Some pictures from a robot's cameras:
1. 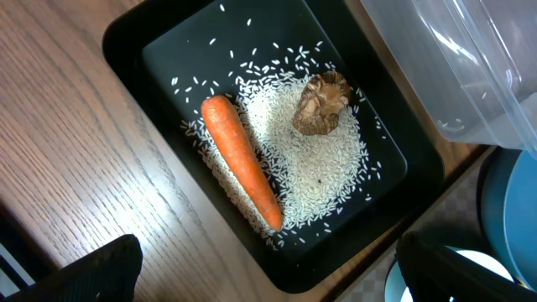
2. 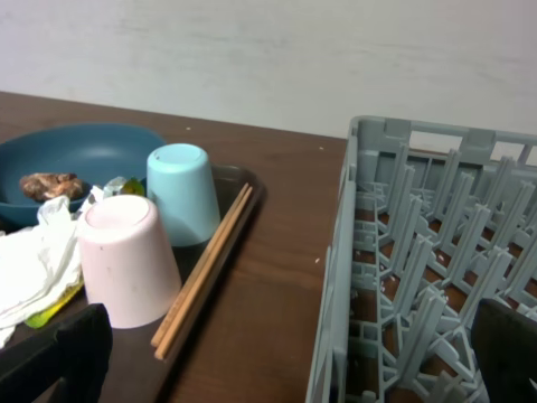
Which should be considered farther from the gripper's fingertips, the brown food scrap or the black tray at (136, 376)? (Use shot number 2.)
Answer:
The brown food scrap.
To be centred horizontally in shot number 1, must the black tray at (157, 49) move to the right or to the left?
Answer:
Right.
